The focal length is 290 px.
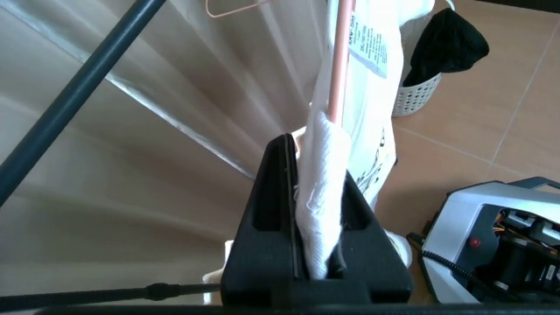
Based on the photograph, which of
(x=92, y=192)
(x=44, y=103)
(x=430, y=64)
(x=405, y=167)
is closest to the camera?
(x=44, y=103)

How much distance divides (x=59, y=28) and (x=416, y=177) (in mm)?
1311

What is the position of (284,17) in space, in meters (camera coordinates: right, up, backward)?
(0.027, 0.487, -0.992)

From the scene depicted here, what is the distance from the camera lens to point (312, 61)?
1283mm

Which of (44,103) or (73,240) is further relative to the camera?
(73,240)

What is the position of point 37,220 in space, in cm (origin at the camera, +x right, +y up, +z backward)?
(-48.0, -12.7, -56.6)

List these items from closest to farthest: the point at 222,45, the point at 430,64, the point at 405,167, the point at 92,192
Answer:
1. the point at 92,192
2. the point at 222,45
3. the point at 430,64
4. the point at 405,167

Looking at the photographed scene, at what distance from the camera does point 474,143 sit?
1.25m

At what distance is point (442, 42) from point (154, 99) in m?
1.03

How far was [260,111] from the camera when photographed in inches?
40.22

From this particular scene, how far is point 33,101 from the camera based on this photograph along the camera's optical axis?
492mm

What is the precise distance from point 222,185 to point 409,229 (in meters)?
0.81

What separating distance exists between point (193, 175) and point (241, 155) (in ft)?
0.64

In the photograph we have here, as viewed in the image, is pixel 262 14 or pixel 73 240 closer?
pixel 73 240

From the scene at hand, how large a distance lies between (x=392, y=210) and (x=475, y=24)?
3.457 feet

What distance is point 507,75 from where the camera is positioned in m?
1.30

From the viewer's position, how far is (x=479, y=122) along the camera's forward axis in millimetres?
1274

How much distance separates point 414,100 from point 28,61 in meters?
1.24

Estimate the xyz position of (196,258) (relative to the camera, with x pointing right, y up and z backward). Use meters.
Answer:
(-0.330, -0.418, -1.166)

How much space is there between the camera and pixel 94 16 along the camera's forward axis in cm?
50.9

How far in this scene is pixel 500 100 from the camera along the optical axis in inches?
50.26

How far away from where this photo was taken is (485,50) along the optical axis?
1.05m

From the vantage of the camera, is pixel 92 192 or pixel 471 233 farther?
pixel 471 233
